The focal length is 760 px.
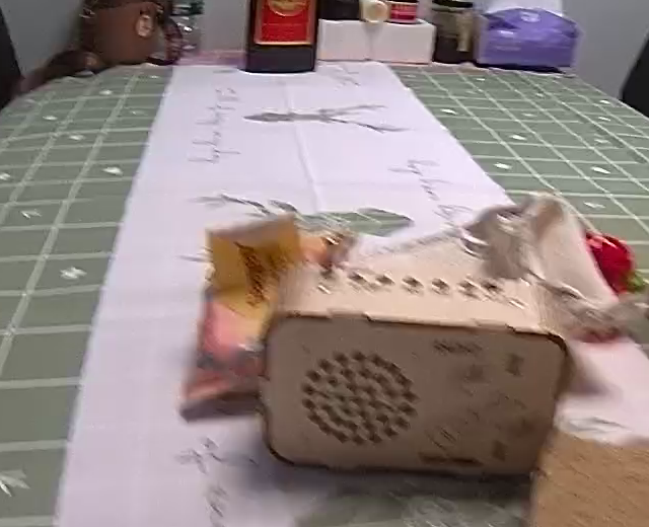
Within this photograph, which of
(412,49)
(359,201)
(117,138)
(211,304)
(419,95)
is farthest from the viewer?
(412,49)

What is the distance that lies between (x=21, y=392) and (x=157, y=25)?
0.764 metres

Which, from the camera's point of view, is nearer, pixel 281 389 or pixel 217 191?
pixel 281 389

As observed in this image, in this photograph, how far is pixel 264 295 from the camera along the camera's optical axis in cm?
34.7

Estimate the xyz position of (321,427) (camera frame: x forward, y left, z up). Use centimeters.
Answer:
(27.7, 0.2, -6.0)

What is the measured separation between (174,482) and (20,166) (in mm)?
422

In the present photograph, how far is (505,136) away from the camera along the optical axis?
733 mm

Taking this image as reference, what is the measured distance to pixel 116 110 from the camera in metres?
0.772

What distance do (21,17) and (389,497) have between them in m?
0.991

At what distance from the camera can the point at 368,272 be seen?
0.939 ft

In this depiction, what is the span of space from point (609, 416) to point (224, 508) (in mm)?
178

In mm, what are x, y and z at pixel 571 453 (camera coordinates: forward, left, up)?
(251, -86, -67)

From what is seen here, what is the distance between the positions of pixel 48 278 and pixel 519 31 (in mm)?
819

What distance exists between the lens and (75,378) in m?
0.345

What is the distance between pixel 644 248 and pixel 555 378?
282 millimetres

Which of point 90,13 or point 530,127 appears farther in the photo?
point 90,13

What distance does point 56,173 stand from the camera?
60.0cm

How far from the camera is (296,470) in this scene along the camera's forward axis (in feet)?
0.949

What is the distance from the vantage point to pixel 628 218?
1.807 feet

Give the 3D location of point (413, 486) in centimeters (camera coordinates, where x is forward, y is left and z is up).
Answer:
(28.1, -3.3, -8.5)

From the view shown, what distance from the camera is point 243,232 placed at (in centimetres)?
34.7

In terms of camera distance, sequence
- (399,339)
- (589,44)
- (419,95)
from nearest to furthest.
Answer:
1. (399,339)
2. (419,95)
3. (589,44)

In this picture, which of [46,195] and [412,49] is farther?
[412,49]
